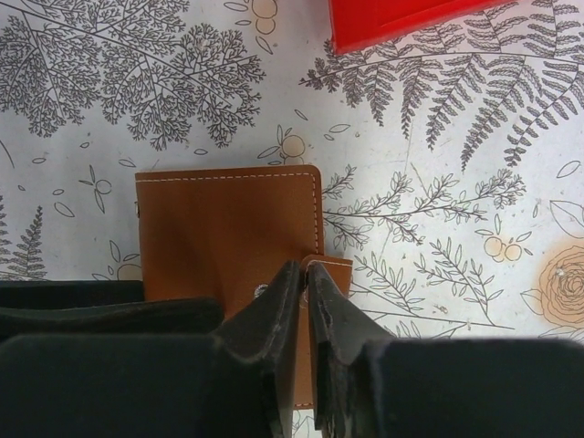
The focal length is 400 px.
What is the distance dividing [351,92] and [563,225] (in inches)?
4.69

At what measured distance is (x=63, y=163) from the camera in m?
0.176

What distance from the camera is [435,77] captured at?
17.3cm

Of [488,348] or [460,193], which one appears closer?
[488,348]

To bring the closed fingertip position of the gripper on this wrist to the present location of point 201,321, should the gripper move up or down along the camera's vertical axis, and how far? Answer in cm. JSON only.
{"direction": "down", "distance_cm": 1.9}

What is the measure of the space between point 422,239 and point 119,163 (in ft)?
0.462

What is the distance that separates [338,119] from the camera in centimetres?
17.5

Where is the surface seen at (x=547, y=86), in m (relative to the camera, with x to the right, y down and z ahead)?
(0.116, -0.060, 0.174)

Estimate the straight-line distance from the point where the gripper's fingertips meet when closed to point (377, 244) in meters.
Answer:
0.049

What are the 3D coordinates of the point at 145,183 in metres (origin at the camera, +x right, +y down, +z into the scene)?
(-0.059, -0.014, 0.161)

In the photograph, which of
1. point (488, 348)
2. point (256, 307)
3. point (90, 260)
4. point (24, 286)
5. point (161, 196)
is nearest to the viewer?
point (488, 348)

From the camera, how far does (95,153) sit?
176 mm

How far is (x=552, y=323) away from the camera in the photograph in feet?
0.618

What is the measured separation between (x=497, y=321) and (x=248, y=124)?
0.151 m

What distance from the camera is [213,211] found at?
0.160m

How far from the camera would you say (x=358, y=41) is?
0.141 m

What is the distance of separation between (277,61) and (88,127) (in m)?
0.087

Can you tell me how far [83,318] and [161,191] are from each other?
0.228 feet

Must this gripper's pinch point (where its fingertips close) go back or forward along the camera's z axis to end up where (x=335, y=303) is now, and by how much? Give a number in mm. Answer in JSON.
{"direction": "back", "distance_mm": 48}

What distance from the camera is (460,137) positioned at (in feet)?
0.579

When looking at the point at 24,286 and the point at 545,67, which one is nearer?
the point at 24,286

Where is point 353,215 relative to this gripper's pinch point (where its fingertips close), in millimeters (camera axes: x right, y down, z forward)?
(24, -21, 31)

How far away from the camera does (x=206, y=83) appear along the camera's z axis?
0.172 metres

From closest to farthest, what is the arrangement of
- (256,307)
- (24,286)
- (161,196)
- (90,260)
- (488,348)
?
(488,348) → (256,307) → (24,286) → (161,196) → (90,260)

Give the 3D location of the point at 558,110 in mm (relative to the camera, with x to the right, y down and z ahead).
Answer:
(122, -50, 175)

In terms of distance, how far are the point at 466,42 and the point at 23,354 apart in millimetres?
192

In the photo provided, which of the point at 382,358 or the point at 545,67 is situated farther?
the point at 545,67
